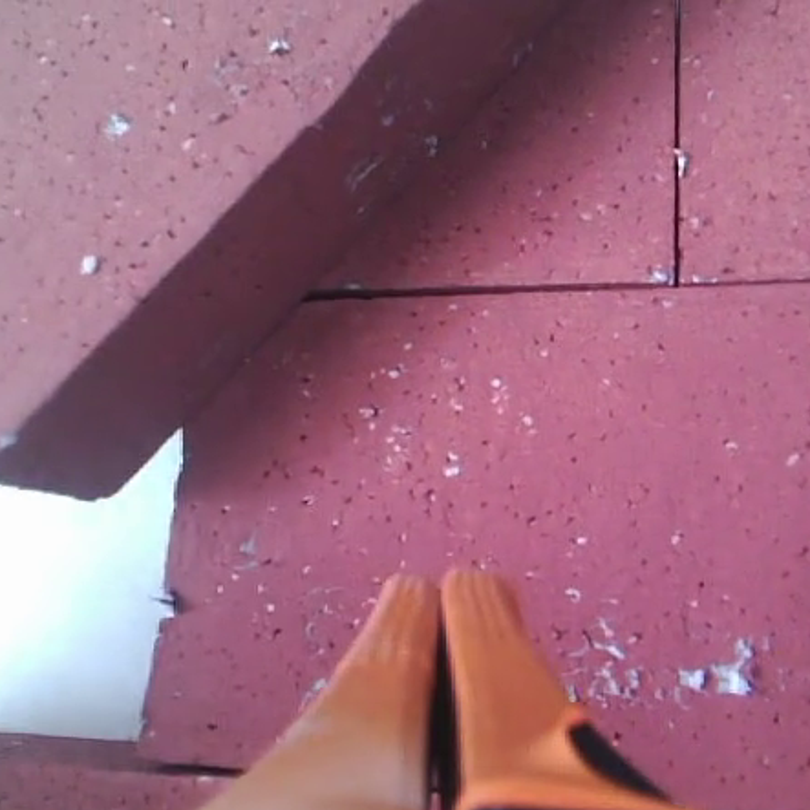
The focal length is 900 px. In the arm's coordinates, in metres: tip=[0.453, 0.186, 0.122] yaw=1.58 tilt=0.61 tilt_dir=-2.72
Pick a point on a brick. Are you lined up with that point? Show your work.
Brick: pixel (116, 187)
Where the gripper would land if lowered straight down: (545, 615)
Gap right in the picture: about -0.093 m
Gap up in the picture: about 0.096 m
Picture right, in the arm's axes = (cos(yaw), sin(yaw)) = (cos(1.58), sin(1.58)) = (-0.009, 1.000)
Picture up, in the arm's axes = (-sin(yaw), cos(yaw)) = (-1.000, -0.009)
Move = gap right * picture right + gap up * picture up = -0.093 * (-0.009, 1.000) + 0.096 * (-1.000, -0.009) = (-0.095, -0.094) m
Goal = tip + move = (0.453, 0.186) + (-0.095, -0.094) = (0.358, 0.092) m
Distance to move = sqrt((-0.095)^2 + (-0.094)^2) = 0.134 m
Lined up (within 0.02 m)? 0.134 >= 0.02, so no
